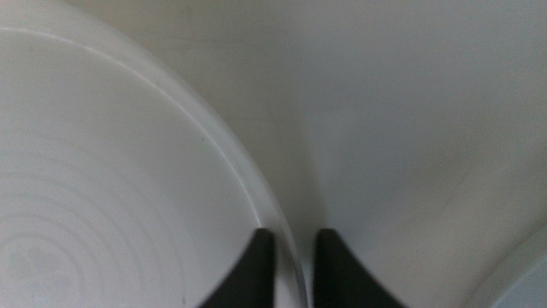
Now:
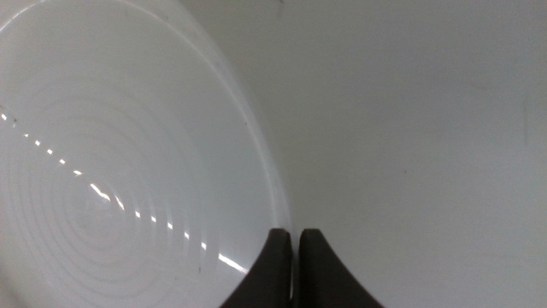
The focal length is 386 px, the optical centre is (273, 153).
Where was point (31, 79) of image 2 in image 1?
out of view
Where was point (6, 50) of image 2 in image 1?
out of view
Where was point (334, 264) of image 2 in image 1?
on the gripper
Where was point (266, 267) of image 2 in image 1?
on the gripper
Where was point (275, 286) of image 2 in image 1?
on the gripper
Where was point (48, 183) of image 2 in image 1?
out of view
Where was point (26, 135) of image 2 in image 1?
out of view
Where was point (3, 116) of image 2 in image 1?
out of view
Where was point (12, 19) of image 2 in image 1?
out of view
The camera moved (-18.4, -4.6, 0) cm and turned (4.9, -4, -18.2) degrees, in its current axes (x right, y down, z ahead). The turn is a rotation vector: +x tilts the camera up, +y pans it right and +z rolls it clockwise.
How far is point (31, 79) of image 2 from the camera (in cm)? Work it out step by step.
Match in image 1: out of view, so can't triangulate
Depth by eye ≈ 14.6 cm
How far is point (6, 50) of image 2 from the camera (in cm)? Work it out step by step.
Match in image 1: out of view, so can't triangulate
Depth by eye ≈ 14.5 cm
